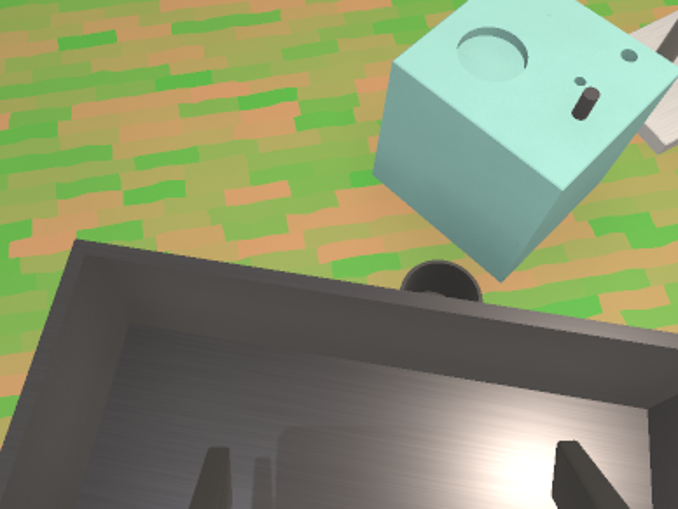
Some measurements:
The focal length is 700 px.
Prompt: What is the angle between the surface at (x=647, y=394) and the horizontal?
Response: 90°

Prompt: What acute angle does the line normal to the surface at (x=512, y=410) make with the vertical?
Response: 0°

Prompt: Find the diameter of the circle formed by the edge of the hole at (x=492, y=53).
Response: 0.025 meters

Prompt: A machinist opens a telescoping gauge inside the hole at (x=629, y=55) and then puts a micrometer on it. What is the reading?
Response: 0.006 meters

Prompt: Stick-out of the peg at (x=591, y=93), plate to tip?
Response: 0.011 meters

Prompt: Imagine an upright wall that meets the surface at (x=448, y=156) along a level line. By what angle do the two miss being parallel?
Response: 0°

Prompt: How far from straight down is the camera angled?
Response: 25°

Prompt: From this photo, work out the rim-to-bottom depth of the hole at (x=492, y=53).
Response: 0.004 meters

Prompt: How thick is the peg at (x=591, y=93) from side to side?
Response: 0.005 meters

